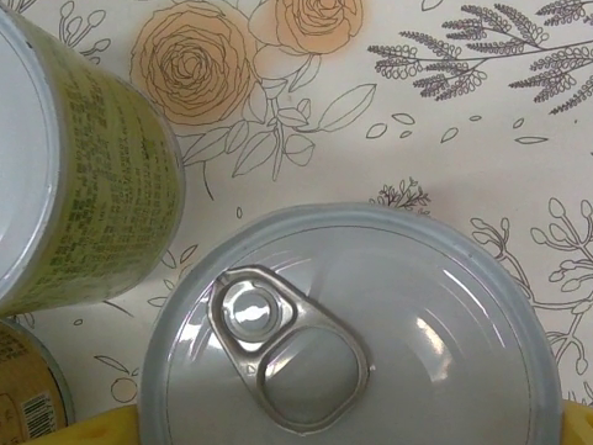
At its longest, the pale pull-tab lid near (301, 361) measures roughly 3.3 centimeters.
For the pale pull-tab lid near (301, 361), the width is 1.9 centimeters.
The scene depth at the pale pull-tab lid near (301, 361) is 8.6 centimeters.
